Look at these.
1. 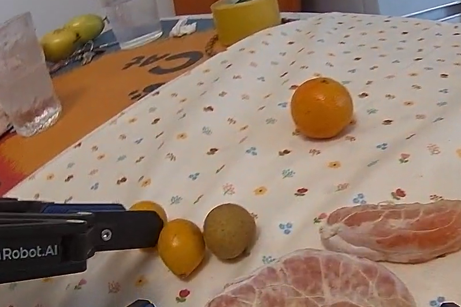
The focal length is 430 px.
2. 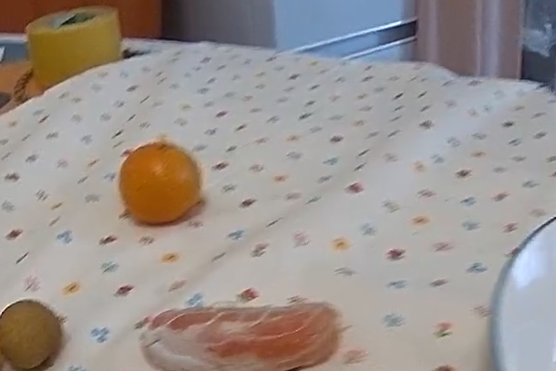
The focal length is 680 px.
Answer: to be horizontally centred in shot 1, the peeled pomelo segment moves left.
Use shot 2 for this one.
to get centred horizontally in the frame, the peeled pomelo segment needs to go right.
